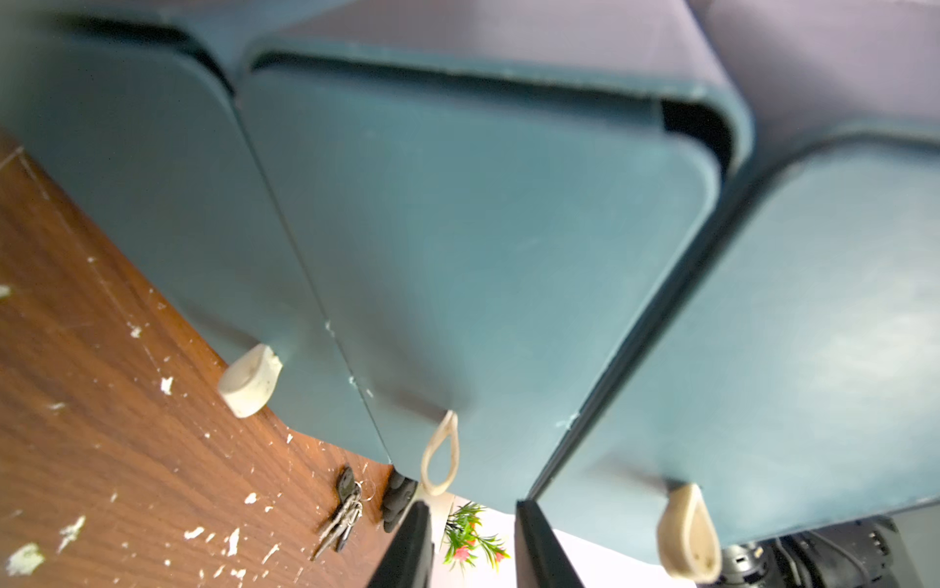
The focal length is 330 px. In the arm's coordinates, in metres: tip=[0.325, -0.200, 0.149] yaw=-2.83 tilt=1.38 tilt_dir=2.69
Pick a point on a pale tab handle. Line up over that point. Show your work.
Pale tab handle: pixel (249, 378)
Where the gripper would land: (90, 385)
Offset right in the image ≈ 0.015 m
Offset up in the image ≈ -0.007 m (measured in the arm's xy plane; from this camera angle, the point appears above the landing spot)
Image right, in the arm's axes = (cos(yaw), sin(yaw)) = (cos(-2.83), sin(-2.83)) = (-0.952, -0.307)
Image up, in the arm's axes = (-sin(yaw), cos(yaw)) = (0.307, -0.952)
Move = offset right × image right + offset up × image up = 0.015 × (-0.952, -0.307) + (-0.007) × (0.307, -0.952) = (-0.016, 0.002) m
New position = tip + move = (0.325, -0.200) + (-0.016, 0.002) = (0.309, -0.198) m
Length of the move = √((-0.016)² + 0.002²) = 0.016 m
Lined up to begin with (within 0.02 m)? 0.016 < 0.02, so yes
